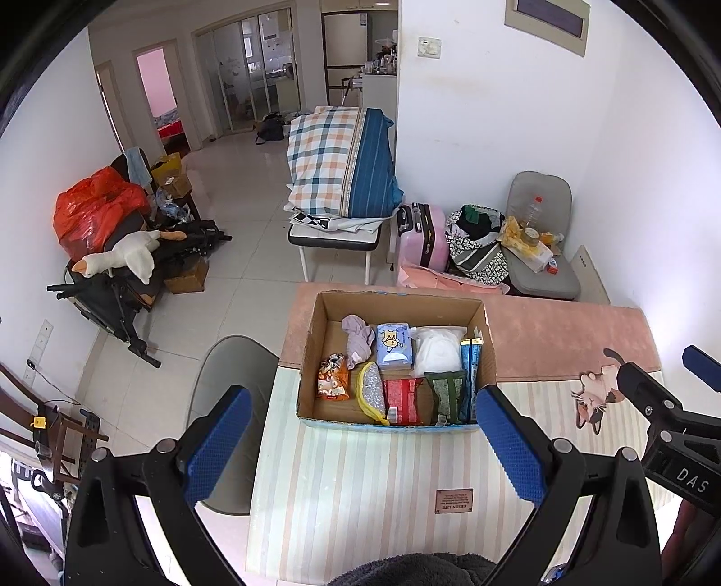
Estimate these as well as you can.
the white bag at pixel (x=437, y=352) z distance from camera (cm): 51.6
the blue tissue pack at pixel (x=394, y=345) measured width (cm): 7.4
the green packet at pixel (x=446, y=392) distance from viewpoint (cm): 46.8
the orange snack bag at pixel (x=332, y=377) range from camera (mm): 505
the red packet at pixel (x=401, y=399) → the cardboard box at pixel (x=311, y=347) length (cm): 19.6
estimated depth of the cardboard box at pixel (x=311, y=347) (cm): 50.7
